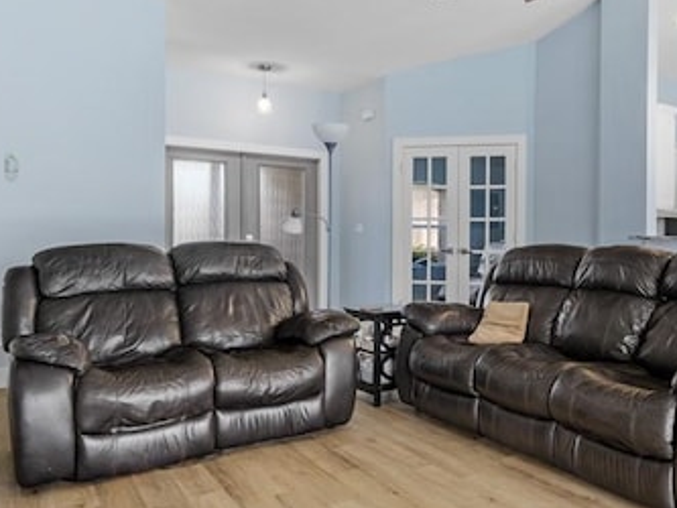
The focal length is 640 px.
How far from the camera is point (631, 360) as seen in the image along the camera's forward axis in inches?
120

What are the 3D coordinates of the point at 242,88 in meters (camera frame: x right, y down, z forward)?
(-1.01, -1.81, 7.15)

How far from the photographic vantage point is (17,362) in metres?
2.91

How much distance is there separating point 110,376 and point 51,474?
0.43m

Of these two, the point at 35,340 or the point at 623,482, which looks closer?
the point at 623,482

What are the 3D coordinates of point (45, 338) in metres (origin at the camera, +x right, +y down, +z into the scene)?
(-1.23, 0.36, 2.98)

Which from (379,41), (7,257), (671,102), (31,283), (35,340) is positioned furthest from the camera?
(671,102)

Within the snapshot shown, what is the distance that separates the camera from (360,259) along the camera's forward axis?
726 centimetres

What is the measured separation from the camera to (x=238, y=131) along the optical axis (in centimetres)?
714

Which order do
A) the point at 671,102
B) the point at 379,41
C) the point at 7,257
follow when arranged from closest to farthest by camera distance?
the point at 7,257
the point at 379,41
the point at 671,102

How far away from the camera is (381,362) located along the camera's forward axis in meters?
4.13

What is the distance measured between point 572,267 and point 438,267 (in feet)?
10.0

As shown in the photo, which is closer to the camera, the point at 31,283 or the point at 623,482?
the point at 623,482

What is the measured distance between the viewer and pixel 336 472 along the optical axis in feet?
9.77

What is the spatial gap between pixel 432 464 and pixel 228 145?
4838 millimetres

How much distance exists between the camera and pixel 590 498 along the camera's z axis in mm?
2573

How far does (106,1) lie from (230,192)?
2586 millimetres

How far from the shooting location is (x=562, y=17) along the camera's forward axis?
18.1ft

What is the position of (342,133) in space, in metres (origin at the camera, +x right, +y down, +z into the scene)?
(0.05, -1.03, 5.48)

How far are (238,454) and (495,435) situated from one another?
1263 millimetres

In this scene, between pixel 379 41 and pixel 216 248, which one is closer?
pixel 216 248

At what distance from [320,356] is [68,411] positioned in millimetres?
1173

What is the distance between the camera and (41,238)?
15.8ft
